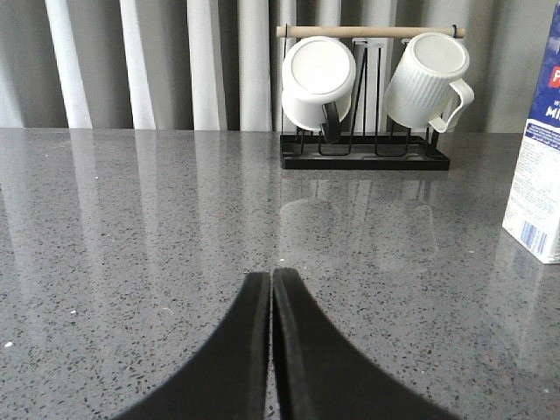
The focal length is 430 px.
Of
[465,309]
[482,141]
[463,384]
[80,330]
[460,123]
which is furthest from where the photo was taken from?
[460,123]

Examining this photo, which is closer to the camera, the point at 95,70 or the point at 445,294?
the point at 445,294

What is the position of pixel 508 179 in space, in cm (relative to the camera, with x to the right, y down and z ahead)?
(28.5, -1.6, 54.2)

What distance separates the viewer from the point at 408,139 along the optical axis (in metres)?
0.635

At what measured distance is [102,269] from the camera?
1.124 ft

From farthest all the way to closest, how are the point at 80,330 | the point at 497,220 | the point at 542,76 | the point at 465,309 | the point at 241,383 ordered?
the point at 497,220, the point at 542,76, the point at 465,309, the point at 80,330, the point at 241,383

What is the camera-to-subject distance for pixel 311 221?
1.392 feet

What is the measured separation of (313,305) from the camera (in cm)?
9.2

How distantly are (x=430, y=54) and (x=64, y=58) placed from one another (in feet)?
1.892

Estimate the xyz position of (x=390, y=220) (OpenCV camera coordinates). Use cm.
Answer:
(11.1, 2.8, 43.1)

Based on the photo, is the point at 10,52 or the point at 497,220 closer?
the point at 497,220

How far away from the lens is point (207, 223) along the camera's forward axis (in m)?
0.419

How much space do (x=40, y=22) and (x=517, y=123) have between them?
2.761ft

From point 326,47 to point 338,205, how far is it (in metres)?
0.189

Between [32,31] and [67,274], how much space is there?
58.1cm

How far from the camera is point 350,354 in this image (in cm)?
7.4

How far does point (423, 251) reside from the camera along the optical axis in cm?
37.2

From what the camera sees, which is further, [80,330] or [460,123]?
[460,123]

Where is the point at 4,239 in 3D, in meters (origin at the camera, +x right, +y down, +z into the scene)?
(-0.247, 0.042, 0.391)

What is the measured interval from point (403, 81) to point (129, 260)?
379mm

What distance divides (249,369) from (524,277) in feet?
1.089

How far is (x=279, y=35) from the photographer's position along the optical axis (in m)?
0.568

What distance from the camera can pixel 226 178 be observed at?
53.6cm
